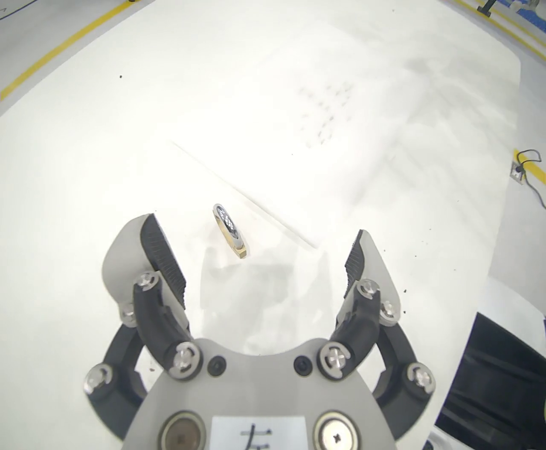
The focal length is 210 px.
[request] Could you estimate how far point [76, 262] is from the camera (cm)?
[reply] 18.6
[request] Could you estimate how far point [439, 387] is from the camera (cm)?
[reply] 18.4
[request] Could you estimate how far point [338, 250] is from the camera (cm)?
[reply] 20.7
[request] Could you estimate how far point [89, 90] is from the camera (cm)?
[reply] 23.6
[request] Could you estimate how far point [60, 98] is from the camera (cm)?
[reply] 23.1
[request] Could you estimate how far point [120, 129] is from the camera (cm)?
[reply] 22.4
[request] Would point [353, 225] be more than 50 cm from the camera in this shot?
[reply] no
